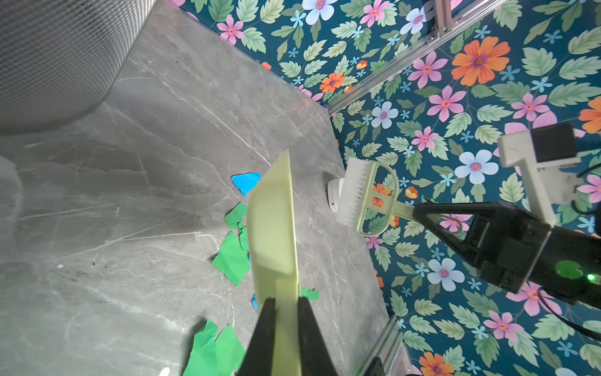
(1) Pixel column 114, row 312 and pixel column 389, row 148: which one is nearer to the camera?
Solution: Pixel column 114, row 312
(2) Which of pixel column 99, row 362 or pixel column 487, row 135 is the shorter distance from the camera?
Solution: Pixel column 99, row 362
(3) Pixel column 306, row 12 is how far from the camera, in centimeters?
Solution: 48.5 centimetres
